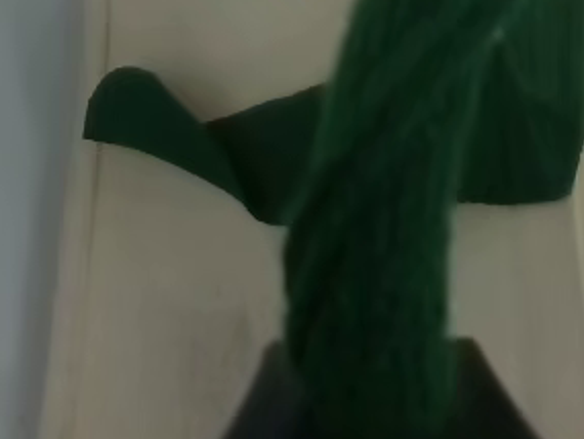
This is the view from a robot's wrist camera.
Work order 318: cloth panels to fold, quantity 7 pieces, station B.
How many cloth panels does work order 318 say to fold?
Work order 318 says to fold 7 pieces.
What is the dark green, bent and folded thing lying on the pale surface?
A piece of fabric or similar flexible material
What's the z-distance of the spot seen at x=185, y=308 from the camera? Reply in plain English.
Seen from the camera, the spot seen at x=185, y=308 lies at a depth of 437 millimetres.
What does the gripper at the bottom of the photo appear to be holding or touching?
Bunched dark green material
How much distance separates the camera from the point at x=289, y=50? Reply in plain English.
The range from the camera to the point at x=289, y=50 is 434 millimetres.
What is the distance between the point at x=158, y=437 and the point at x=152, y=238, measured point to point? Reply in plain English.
The distance of the point at x=158, y=437 from the point at x=152, y=238 is about 68 millimetres.
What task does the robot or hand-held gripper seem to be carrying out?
It seems to be handling or lifting a piece of flexible material.
